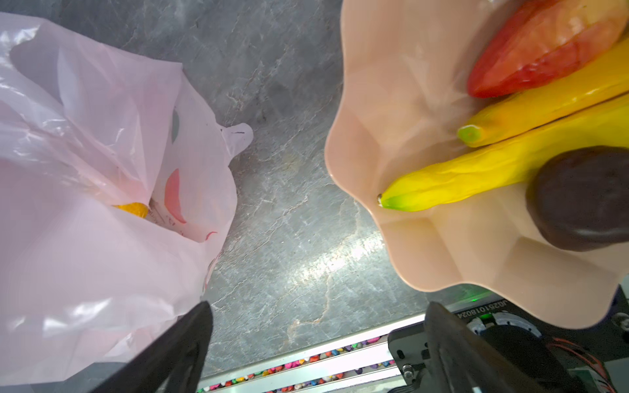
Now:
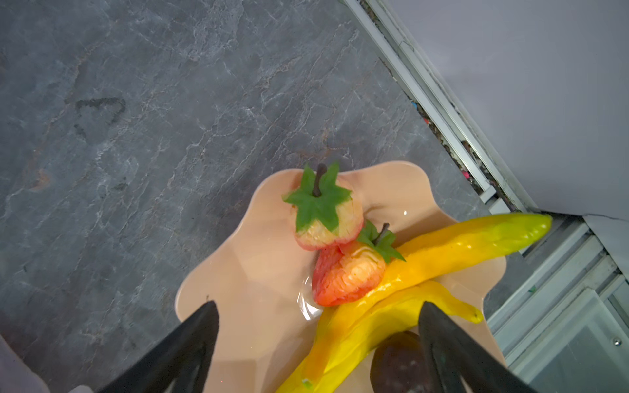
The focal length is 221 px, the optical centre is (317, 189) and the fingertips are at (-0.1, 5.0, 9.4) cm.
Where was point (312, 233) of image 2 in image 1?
out of view
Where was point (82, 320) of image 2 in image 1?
[230, 83]
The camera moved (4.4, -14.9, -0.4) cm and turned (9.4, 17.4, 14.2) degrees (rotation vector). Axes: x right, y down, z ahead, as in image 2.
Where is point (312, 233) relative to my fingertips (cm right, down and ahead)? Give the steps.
Match in image 1: out of view, so can't triangulate
Depth by eye: about 13.1 cm
Right of the camera = (x - centre x) * depth / focal length = (312 - 317) * 13.1 / 221 = -0.3 cm
Down from the camera = (y - centre y) * depth / focal length = (233 - 189) * 13.1 / 221 = 2.6 cm
From the fingertips = (right, down, depth) - fingertips = (-0.3, 2.6, 13.1) - (-0.1, 5.0, 9.4) = (-0.2, -2.4, 3.7) cm
Between the fingers? no
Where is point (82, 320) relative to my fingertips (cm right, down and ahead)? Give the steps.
Match in image 1: (230, 83)
Lens distortion: small, but non-square pixels can throw off triangulation
Depth by eye: about 20.6 cm
Right of the camera: about -21.9 cm
Down from the camera: about 11.4 cm
From the fingertips = (right, down, depth) - fingertips = (-21.9, 11.4, 20.6) - (-0.1, 5.0, 9.4) = (-21.8, 6.4, 11.2) cm
Between the fingers? no
